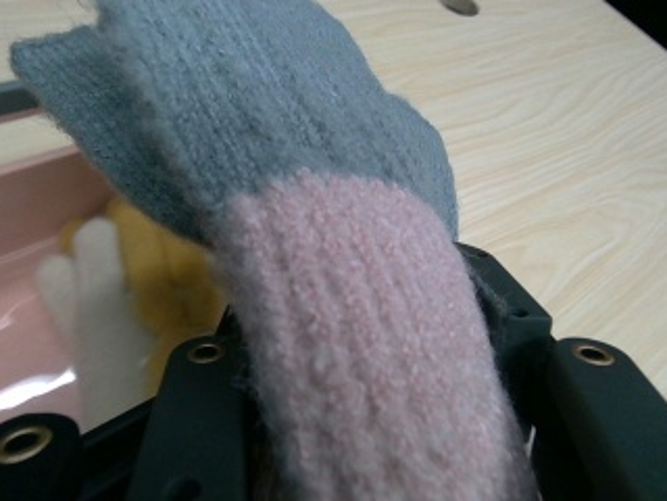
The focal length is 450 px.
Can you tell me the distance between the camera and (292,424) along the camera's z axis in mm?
61

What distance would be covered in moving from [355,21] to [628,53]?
336 mm

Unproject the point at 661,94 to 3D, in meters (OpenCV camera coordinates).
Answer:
(0.354, -0.167, 0.485)

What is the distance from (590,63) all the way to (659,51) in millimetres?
135

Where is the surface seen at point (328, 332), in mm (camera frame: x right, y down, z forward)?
(-1, 12, 66)

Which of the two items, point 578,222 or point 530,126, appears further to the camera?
point 530,126

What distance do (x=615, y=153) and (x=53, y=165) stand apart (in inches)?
17.06

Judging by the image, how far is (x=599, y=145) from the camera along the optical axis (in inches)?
15.96

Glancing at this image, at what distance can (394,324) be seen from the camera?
67 mm

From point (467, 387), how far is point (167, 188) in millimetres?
66

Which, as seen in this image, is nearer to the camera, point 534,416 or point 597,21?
point 534,416

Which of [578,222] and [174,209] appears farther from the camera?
[578,222]

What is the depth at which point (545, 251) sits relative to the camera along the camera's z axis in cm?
31.6

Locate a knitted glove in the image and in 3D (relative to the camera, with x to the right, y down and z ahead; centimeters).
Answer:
[307,241], at (-0.4, -0.1, 7.2)

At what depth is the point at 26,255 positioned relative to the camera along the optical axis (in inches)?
8.66

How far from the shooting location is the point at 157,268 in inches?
8.11

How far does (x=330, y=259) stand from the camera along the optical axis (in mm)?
71

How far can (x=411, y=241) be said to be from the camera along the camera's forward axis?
7.8 centimetres
